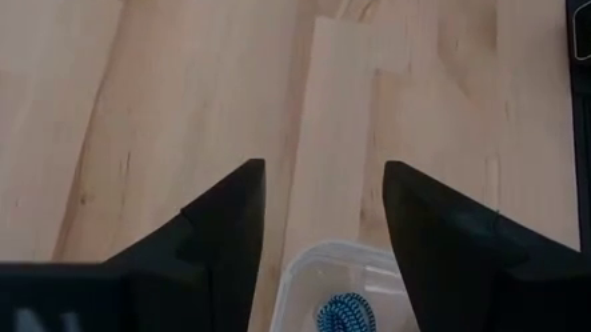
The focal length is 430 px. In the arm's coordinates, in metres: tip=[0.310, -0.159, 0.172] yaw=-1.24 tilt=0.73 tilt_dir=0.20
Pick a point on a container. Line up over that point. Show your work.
Container: pixel (295, 279)
Spot straight below the gripper: (275, 240)
Offset right in the picture ≈ 0.012 m
Offset up in the picture ≈ -0.023 m
Picture right, in the arm's axes = (cos(yaw), sin(yaw)) = (cos(-1.24), sin(-1.24)) = (0.325, -0.946)
Picture up, in the arm's axes = (-sin(yaw), cos(yaw)) = (0.946, 0.325)
Move = offset right × picture right + offset up × picture up = 0.012 × (0.325, -0.946) + (-0.023) × (0.946, 0.325) = (-0.018, -0.019) m
Goal = tip + move = (0.310, -0.159) + (-0.018, -0.019) = (0.292, -0.178) m
Length of the move = √((-0.018)² + (-0.019)²) = 0.026 m
Lined up to begin with (within 0.02 m)? 0.026 ≥ 0.02, so no
